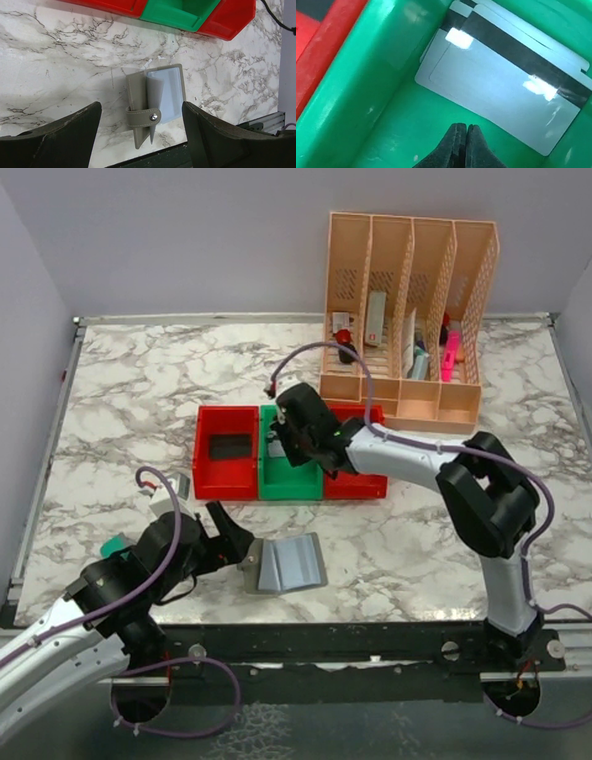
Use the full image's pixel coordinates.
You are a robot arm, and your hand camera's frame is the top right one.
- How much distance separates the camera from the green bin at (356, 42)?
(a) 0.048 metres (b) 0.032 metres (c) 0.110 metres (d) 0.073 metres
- c
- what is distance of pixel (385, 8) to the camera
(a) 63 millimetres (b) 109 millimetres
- b
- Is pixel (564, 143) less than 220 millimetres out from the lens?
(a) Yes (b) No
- a
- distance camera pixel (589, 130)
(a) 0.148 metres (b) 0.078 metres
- a
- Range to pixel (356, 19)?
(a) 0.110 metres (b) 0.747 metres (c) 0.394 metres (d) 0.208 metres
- a
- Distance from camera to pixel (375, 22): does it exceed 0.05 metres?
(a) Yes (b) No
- a
